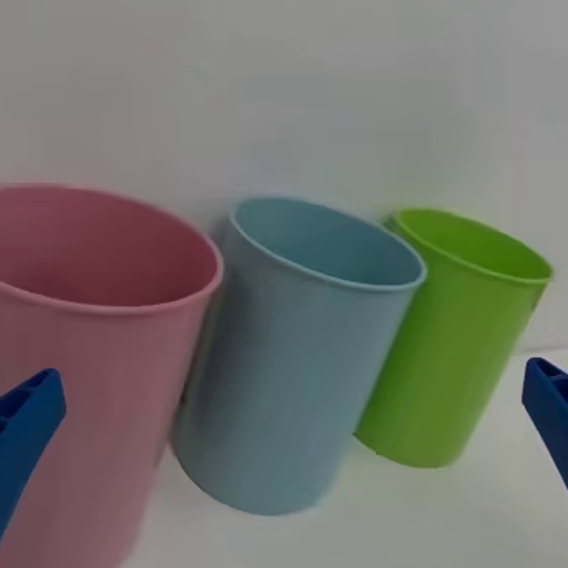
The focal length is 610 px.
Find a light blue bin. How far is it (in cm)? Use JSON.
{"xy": [302, 322], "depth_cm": 43.2}
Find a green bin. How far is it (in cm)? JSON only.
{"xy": [475, 294], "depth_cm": 53.8}
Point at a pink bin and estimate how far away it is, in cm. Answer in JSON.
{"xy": [93, 488], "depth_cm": 35.4}
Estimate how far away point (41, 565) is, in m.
0.360
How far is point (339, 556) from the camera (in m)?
0.480
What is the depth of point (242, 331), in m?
0.454
